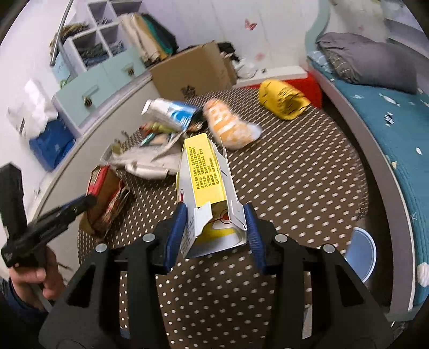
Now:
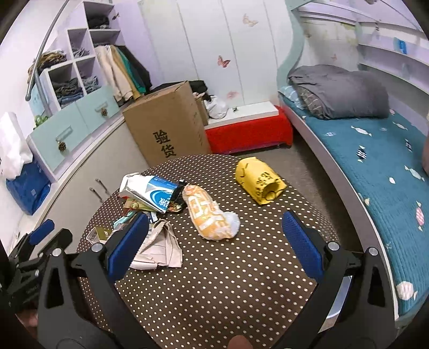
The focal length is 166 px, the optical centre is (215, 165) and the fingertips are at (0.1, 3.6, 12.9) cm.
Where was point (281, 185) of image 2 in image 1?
[304, 103]
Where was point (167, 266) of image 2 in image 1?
[177, 174]
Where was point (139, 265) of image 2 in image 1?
[146, 173]
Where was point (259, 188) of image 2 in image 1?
[281, 98]
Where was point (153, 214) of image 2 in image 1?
[173, 134]
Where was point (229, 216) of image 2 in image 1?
[250, 126]
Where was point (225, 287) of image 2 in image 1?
[241, 197]
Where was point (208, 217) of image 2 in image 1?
[228, 122]
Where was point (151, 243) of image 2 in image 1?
[166, 152]
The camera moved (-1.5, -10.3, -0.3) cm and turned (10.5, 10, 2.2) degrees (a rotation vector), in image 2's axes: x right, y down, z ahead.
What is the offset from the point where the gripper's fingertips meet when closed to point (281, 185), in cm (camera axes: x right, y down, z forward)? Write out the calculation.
Match in image 1: (304, 103)
Lens distortion: too large to triangulate
Estimated depth ≈ 28.8 cm
Right of the camera ≈ 12.3 cm
Down from the camera ≈ 3.8 cm
Offset = (right, down, depth) - fingertips = (12.3, 3.8, 28.8) - (0.1, 3.6, 12.9) = (12.2, 0.2, 15.9) cm
Between the fingers? no
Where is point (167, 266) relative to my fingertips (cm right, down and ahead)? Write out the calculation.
Match in image 1: (177, 174)
Lens distortion: too large to triangulate
Estimated depth ≈ 22.5 cm
Right of the camera ≈ -7.8 cm
Down from the camera ≈ 16.4 cm
Offset = (right, down, depth) - fingertips = (-7.8, 16.4, 22.5) - (0.1, 3.6, 12.9) = (-7.9, 12.8, 9.6) cm
Between the fingers? no
